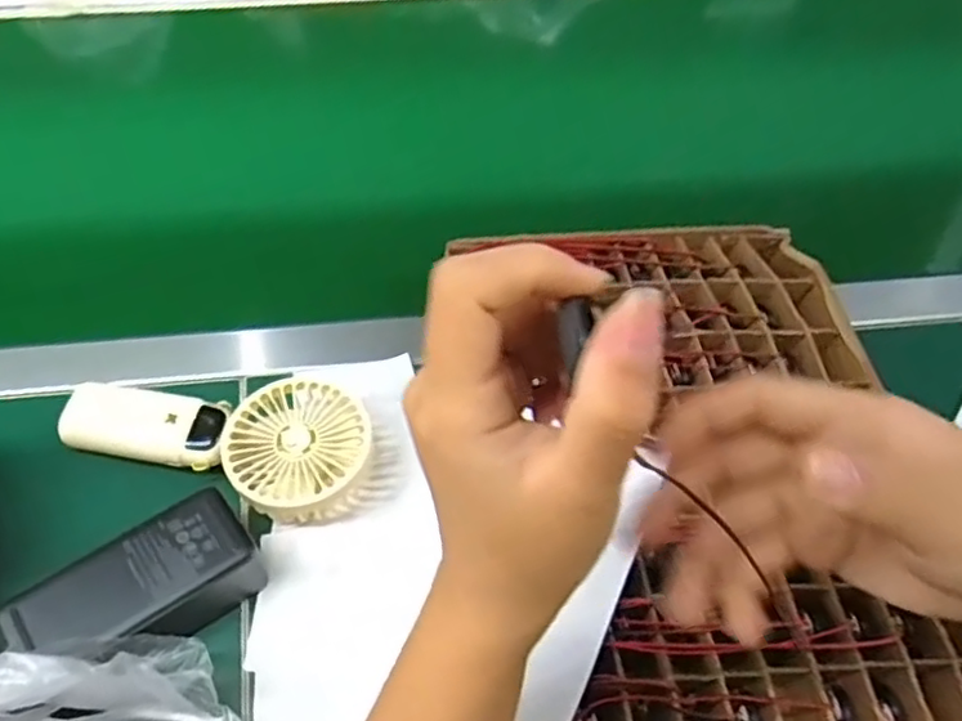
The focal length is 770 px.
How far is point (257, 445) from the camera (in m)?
0.456
